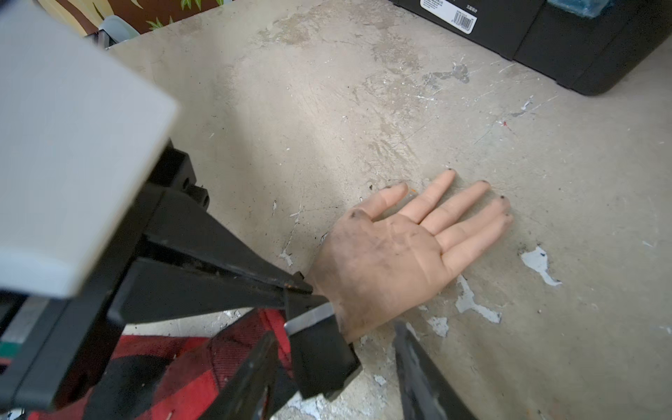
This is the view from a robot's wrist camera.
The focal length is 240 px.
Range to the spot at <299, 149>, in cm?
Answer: ~27.3 centimetres
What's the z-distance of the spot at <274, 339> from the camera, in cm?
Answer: ~8.7 centimetres
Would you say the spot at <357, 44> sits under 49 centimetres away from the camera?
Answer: yes
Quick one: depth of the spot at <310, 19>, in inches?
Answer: ~15.0 inches
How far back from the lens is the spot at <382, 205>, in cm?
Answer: ~19.9 centimetres
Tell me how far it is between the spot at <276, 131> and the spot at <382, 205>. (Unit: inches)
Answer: ~6.5 inches
